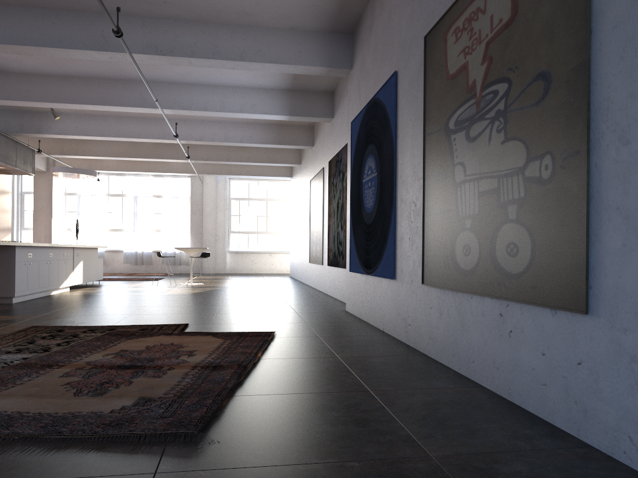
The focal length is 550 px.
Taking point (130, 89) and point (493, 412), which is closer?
point (493, 412)

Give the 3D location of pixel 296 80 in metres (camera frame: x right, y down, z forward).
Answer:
(-0.84, -3.09, 10.01)

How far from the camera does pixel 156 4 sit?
22.8 ft

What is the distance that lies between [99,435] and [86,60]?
831 cm

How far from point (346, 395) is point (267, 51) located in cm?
578

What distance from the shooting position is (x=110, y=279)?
16.2m

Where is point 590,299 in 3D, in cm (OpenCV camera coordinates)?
(111, 21, 247)

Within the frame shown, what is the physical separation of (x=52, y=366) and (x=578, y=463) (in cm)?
338

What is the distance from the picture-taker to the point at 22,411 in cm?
278

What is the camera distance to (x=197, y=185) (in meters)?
21.3

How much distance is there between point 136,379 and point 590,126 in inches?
116

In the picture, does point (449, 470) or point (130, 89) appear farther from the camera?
point (130, 89)

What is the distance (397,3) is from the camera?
18.4ft

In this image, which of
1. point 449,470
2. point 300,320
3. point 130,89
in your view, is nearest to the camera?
point 449,470

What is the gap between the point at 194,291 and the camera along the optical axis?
1163 cm

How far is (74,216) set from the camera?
2063 cm

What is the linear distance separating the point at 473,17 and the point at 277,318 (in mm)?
4430

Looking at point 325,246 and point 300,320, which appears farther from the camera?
point 325,246

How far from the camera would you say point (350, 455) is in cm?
230

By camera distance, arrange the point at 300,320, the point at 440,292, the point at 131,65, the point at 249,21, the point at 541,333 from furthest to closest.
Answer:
the point at 131,65
the point at 249,21
the point at 300,320
the point at 440,292
the point at 541,333

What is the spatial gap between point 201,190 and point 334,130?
11948mm

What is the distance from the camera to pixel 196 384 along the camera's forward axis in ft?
11.2

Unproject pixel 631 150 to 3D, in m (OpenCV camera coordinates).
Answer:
(1.16, -0.41, 2.22)
